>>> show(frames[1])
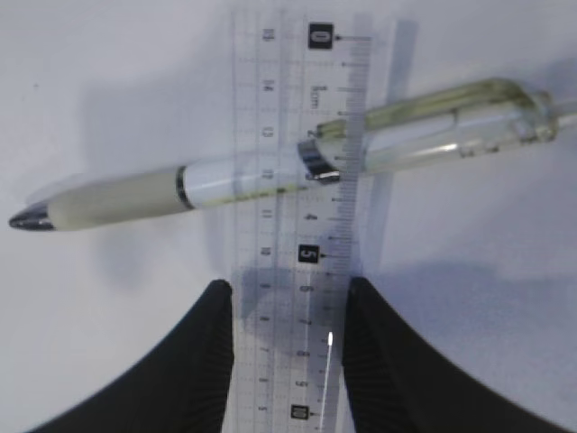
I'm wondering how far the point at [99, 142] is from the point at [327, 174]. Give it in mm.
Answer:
63
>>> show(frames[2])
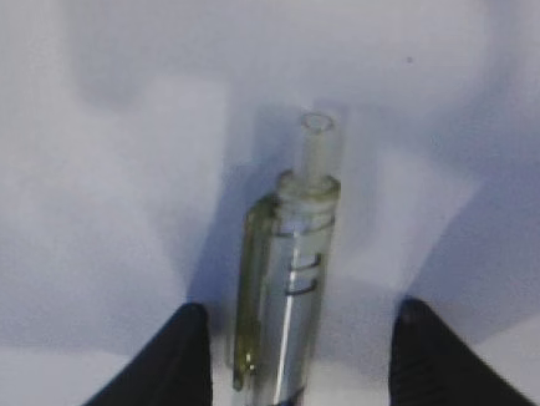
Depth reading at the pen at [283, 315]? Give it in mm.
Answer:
110
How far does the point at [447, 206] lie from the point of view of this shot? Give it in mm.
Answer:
106
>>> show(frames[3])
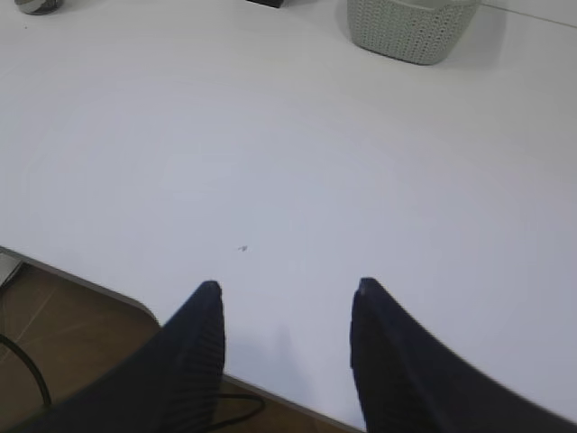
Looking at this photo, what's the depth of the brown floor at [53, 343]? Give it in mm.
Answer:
1047
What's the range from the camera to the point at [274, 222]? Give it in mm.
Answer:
390
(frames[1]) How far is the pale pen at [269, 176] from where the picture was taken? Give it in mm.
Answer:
108
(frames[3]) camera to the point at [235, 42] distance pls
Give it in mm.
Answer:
544
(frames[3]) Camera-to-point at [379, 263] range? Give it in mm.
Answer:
371
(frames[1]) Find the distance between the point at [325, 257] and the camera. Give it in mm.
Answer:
115
